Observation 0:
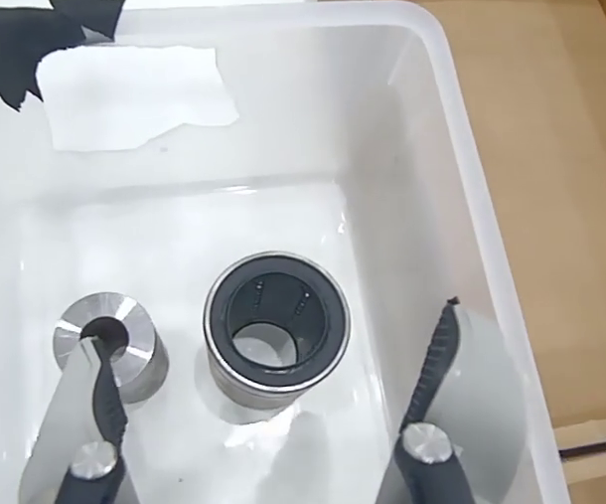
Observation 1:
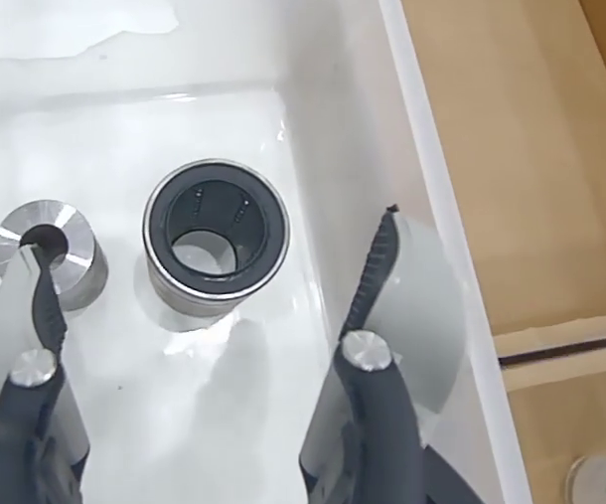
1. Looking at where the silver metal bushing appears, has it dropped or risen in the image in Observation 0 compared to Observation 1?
dropped
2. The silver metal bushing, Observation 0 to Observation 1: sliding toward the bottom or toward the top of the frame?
toward the top
